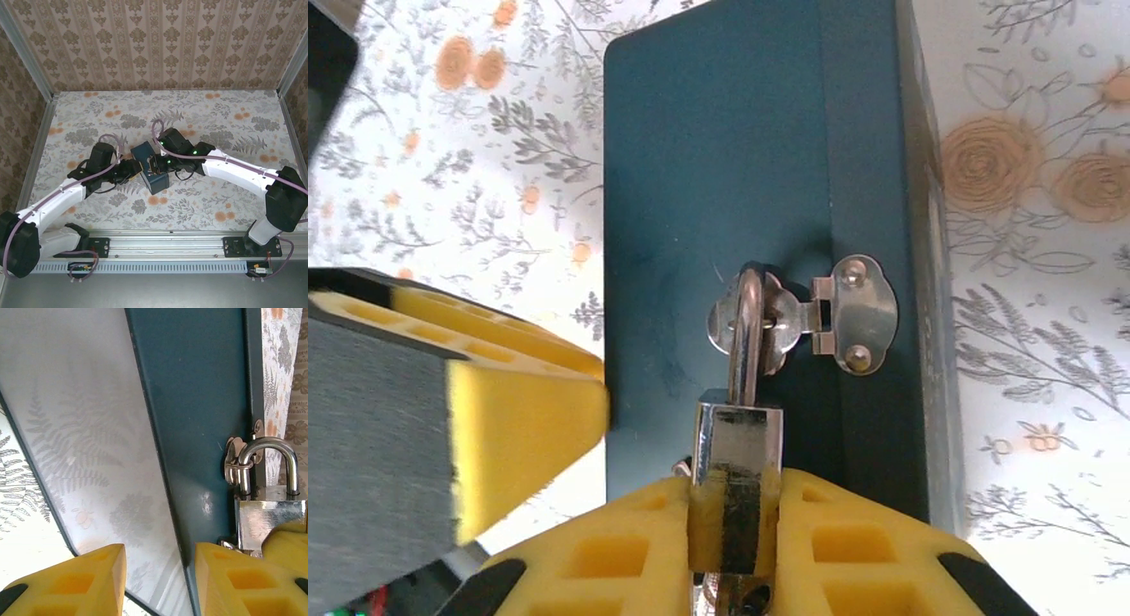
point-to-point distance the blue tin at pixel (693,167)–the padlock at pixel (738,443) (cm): 6.5
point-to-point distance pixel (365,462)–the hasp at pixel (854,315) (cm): 9.0
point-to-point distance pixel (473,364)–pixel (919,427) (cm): 8.1
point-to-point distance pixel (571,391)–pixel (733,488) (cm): 4.6
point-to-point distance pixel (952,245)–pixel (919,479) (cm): 14.7
